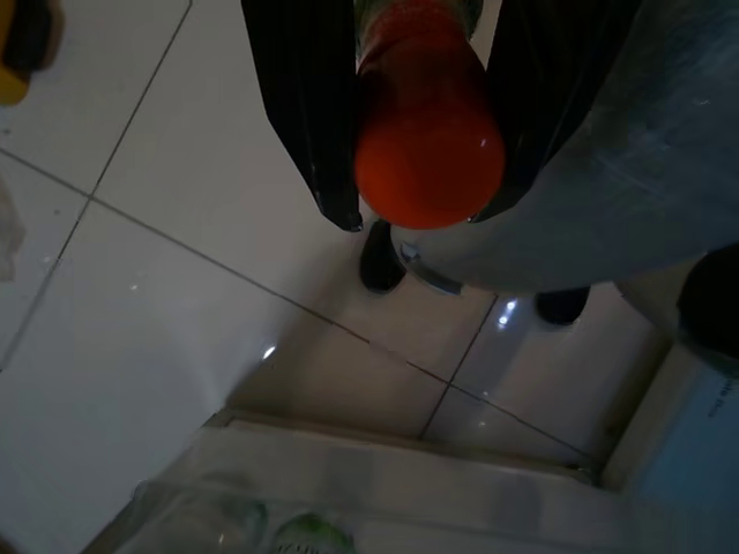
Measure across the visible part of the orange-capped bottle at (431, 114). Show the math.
Real span ≈ 2.1 cm
Edges: (358, 114), (491, 114)
Apparent span = 491 − 358 = 133 px
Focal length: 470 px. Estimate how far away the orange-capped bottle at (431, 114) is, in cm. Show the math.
Depth = focal length × real span ÷ apparent span = 470 × 2.1 ÷ 133 = 7.4 cm
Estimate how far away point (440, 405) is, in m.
0.59
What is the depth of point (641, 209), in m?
0.11
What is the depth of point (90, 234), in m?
0.56
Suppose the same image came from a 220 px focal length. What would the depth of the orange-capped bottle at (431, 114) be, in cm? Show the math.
Depth = focal length × real span ÷ apparent span = 220 × 2.1 ÷ 133 = 3.5 cm
